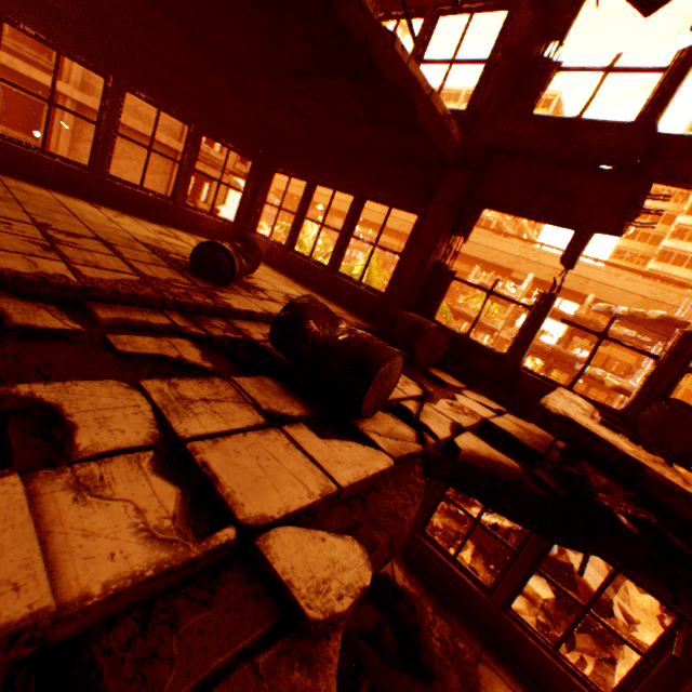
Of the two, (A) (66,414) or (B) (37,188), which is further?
(B) (37,188)

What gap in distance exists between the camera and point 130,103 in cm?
1616

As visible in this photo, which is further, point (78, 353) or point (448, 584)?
point (448, 584)

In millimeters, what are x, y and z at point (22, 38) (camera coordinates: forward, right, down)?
(19281, -18046, -17142)

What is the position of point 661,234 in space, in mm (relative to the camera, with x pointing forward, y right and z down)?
(48031, 43753, -15535)

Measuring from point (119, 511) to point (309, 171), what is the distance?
287 inches

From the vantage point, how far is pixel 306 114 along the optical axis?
5492 millimetres

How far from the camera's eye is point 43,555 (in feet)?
3.02

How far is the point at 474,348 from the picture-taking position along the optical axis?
4973mm

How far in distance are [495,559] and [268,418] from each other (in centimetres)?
1897

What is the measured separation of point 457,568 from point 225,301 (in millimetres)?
4901

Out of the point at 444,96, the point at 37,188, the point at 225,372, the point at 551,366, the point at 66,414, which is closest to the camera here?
the point at 66,414

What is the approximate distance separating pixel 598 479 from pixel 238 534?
2.54 meters

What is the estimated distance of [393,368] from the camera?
8.08ft

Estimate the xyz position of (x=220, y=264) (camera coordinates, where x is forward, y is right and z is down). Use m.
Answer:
(3.97, -1.45, -0.94)

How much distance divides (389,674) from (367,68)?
5583 mm

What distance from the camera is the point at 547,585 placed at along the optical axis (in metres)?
15.0

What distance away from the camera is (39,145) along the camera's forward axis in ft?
48.1

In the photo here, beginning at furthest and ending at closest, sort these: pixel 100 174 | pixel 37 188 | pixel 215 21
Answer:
pixel 100 174, pixel 37 188, pixel 215 21

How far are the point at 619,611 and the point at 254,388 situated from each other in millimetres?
20623

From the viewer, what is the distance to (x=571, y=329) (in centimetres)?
2862

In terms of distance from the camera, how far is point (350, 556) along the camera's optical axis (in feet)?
4.33

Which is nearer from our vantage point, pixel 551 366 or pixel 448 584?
pixel 448 584
